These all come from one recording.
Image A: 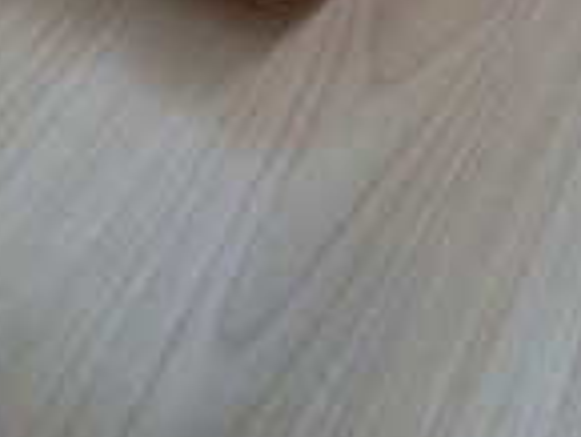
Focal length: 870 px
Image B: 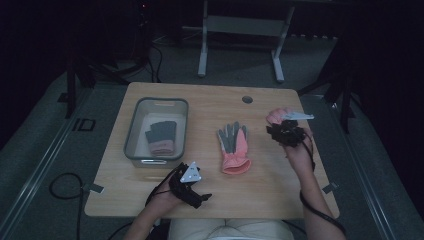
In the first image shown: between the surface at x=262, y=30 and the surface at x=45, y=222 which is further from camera the surface at x=262, y=30
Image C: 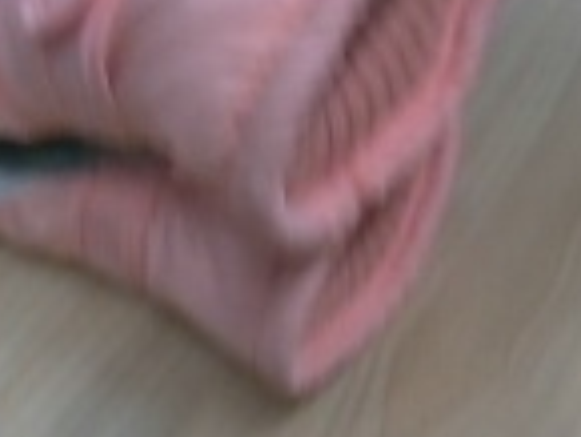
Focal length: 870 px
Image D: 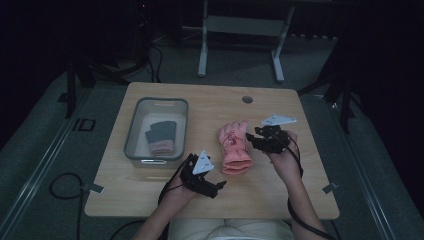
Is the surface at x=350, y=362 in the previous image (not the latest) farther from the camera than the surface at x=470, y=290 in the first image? yes
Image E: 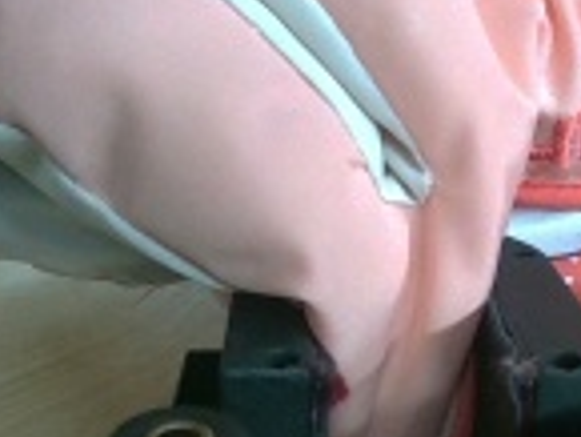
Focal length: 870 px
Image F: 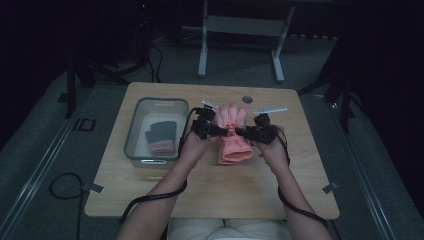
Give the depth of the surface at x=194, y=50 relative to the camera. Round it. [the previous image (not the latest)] 7 cm
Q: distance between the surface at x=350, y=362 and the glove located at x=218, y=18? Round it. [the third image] 9 cm
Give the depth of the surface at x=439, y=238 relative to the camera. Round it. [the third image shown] 22 cm
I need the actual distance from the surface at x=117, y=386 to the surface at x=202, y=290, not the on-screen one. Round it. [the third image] 4 cm
